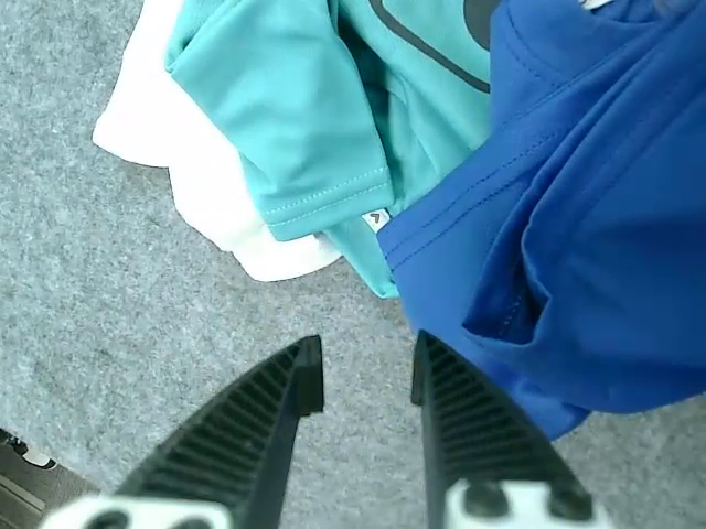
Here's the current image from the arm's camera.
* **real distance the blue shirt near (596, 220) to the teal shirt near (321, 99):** 11 centimeters
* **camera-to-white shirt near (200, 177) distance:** 22 centimeters
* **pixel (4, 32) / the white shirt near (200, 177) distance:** 17 centimeters
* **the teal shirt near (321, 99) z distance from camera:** 19 centimeters
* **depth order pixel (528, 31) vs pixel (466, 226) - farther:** pixel (466, 226)
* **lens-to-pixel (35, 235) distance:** 28 centimeters
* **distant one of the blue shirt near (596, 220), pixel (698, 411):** pixel (698, 411)
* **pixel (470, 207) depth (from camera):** 19 centimeters
